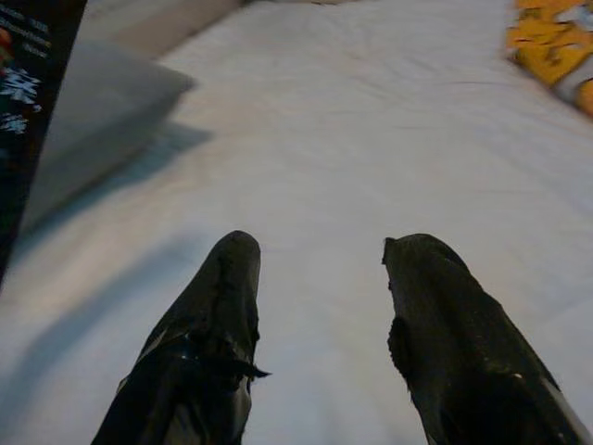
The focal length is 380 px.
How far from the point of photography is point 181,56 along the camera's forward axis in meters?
0.825

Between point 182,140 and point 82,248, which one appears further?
point 182,140

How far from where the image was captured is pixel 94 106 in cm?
36.9

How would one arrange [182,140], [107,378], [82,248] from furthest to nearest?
[182,140] → [82,248] → [107,378]

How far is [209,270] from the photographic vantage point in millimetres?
80

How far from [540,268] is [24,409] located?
16.49 inches

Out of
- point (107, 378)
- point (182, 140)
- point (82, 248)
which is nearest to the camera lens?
point (107, 378)

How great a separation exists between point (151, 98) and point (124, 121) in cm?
4.2

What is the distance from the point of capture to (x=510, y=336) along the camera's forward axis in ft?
0.202

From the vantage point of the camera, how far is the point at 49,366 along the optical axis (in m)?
0.287

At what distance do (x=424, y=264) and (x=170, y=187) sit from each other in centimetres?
40.1

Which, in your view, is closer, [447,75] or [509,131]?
[509,131]

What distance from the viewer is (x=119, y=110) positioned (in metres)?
0.385

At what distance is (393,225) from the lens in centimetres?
36.4

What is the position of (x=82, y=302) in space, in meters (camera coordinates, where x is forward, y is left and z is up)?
(0.322, 0.184, -0.073)

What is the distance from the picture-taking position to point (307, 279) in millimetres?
322

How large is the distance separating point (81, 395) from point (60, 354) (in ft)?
0.135

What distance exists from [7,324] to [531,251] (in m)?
0.455

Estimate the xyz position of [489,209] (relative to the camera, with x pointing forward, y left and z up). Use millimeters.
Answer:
(369, -194, 8)

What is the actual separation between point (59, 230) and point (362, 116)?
0.406 metres

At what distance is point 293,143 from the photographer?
498 millimetres

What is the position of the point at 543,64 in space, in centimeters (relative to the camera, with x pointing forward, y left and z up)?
(53.7, -36.2, 22.4)

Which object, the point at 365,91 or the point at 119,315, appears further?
the point at 365,91
